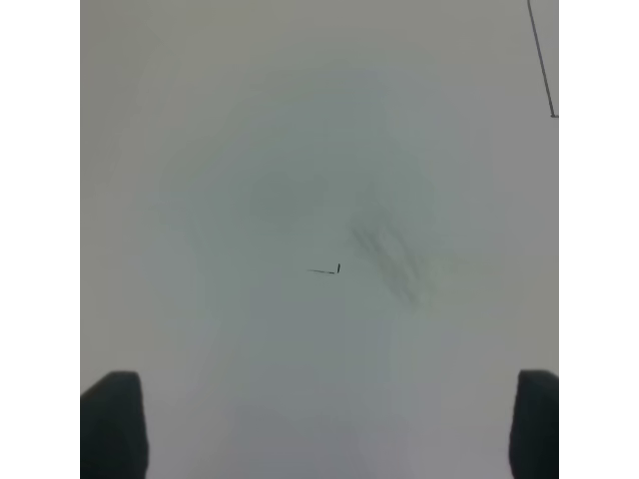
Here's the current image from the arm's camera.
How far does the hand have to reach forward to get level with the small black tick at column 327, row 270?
19.5 cm
